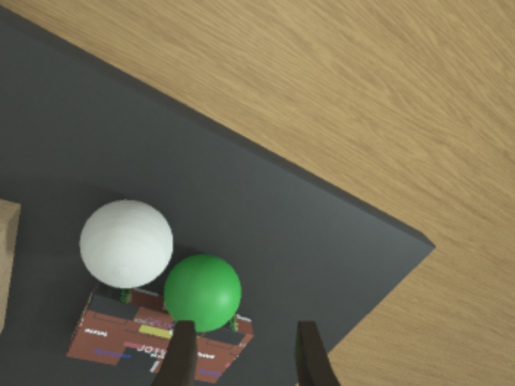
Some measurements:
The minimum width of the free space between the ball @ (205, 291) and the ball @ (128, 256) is 13 millimetres.
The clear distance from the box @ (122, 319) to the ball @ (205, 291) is 12 millimetres.
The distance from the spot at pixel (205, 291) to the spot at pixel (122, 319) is 100 millimetres.
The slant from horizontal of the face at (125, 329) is 0°.
